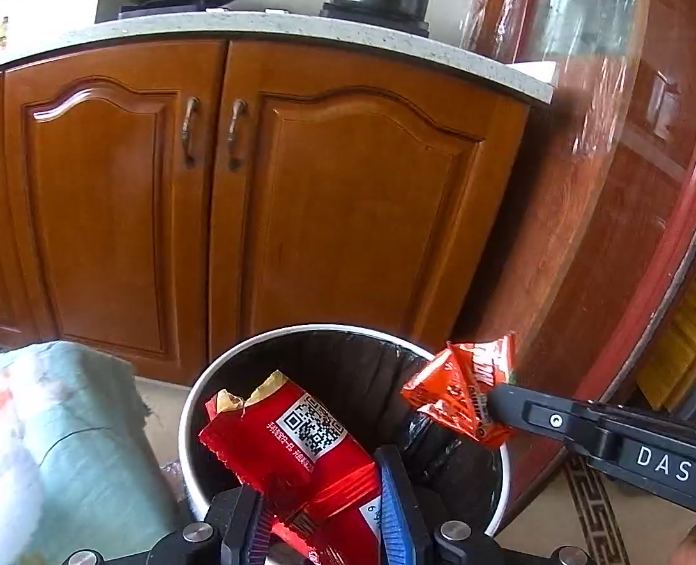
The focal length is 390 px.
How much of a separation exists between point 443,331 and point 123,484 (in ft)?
2.078

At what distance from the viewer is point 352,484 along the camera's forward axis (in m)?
0.105

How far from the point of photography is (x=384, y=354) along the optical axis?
0.993 feet

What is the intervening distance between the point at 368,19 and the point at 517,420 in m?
0.755

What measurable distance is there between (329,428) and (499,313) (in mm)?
660

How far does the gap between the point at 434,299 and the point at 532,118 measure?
41.0cm

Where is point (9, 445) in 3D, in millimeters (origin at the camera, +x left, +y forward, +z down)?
(214, 164, 90)

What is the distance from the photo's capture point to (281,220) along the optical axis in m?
0.622

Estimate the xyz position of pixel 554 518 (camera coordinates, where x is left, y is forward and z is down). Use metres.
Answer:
(-0.503, 0.716, 0.525)

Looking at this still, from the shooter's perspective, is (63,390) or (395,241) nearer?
(63,390)

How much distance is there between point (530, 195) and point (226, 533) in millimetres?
716

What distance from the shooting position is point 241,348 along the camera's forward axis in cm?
26.1

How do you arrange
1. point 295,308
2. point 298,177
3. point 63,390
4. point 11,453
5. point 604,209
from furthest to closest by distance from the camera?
1. point 295,308
2. point 298,177
3. point 604,209
4. point 63,390
5. point 11,453

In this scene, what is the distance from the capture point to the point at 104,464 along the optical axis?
182 millimetres

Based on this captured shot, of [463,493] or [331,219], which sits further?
[331,219]

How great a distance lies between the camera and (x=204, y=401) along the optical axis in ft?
0.720

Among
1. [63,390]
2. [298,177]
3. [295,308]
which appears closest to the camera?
[63,390]

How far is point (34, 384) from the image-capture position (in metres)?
0.211

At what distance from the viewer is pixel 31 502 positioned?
139 millimetres

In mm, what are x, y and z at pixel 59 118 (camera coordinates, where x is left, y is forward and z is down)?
(476, 504, -312)

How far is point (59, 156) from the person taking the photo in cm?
53.6

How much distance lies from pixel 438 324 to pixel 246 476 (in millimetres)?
655

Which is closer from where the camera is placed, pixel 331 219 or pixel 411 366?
pixel 411 366
